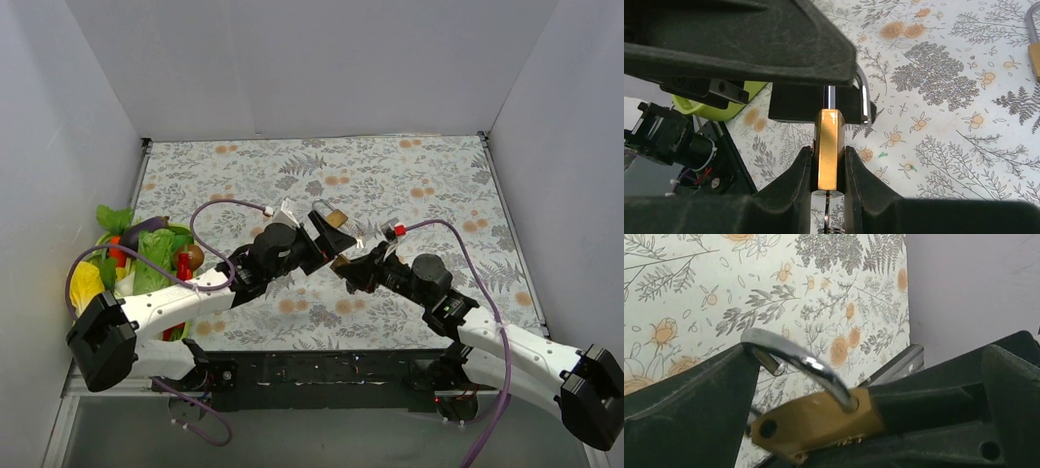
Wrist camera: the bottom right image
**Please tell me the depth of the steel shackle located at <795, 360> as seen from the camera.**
It's 12.0 centimeters away.

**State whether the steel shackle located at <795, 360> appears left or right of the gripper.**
It's left for the steel shackle located at <795, 360>.

